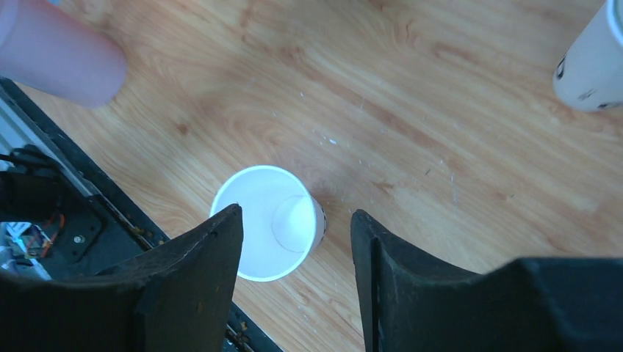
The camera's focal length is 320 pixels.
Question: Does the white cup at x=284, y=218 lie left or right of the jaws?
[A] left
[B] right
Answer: [A] left

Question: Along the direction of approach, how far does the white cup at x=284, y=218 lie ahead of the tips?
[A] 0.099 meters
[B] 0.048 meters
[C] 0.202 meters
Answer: [A] 0.099 meters

